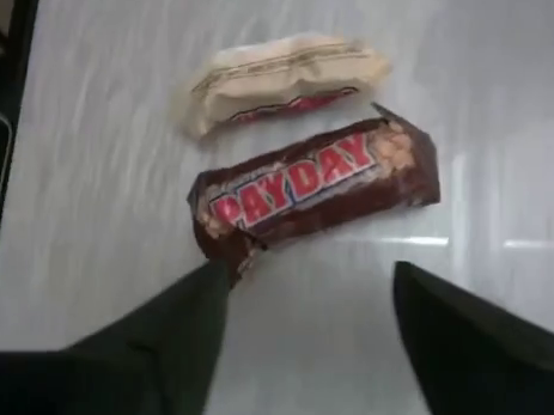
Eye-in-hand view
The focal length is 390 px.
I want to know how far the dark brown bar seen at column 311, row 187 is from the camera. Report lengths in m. 0.125 metres.
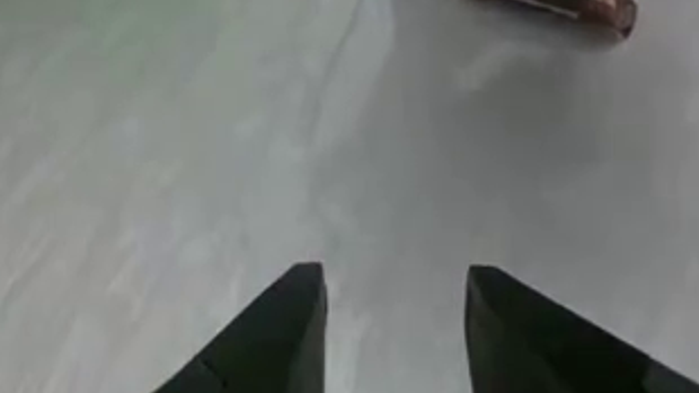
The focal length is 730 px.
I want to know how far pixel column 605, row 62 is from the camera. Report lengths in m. 0.352 metres.
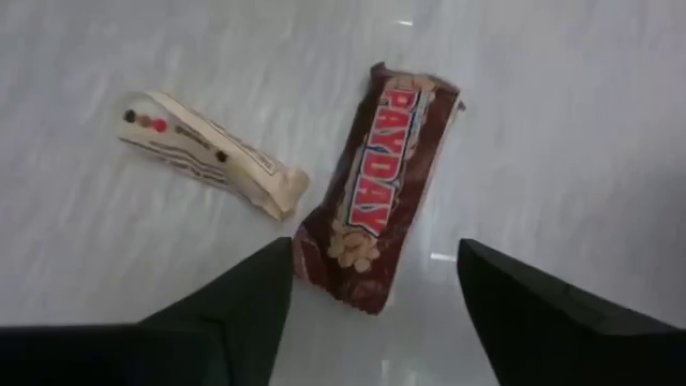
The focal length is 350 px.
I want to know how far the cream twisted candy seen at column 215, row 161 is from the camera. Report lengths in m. 0.125 metres.
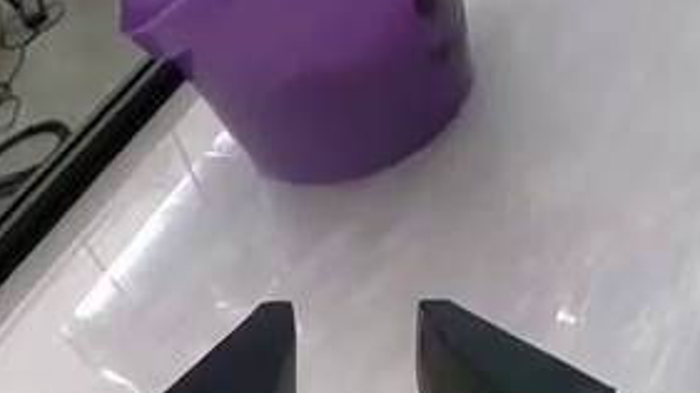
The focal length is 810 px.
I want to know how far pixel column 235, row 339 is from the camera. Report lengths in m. 0.090 metres.
